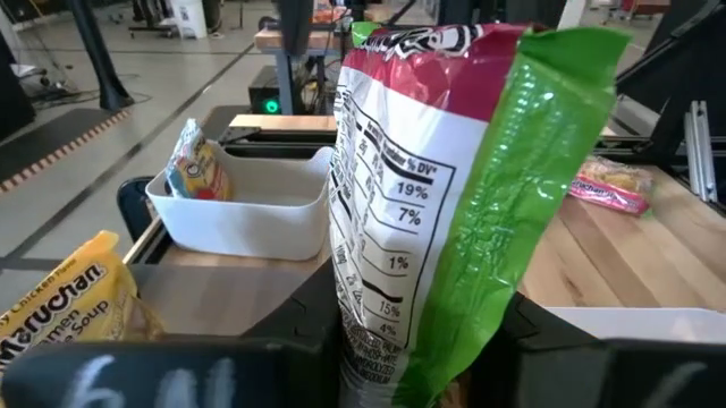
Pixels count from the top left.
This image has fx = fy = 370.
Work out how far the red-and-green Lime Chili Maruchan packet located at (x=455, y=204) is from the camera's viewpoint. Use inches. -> Approximately 2.3 inches
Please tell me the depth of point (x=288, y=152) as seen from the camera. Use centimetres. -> Approximately 60.9 centimetres
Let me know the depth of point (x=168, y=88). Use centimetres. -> Approximately 339.2 centimetres
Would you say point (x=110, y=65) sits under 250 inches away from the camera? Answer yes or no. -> Yes
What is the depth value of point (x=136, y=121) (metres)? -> Approximately 2.806 metres
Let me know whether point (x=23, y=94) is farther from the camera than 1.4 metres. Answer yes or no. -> Yes
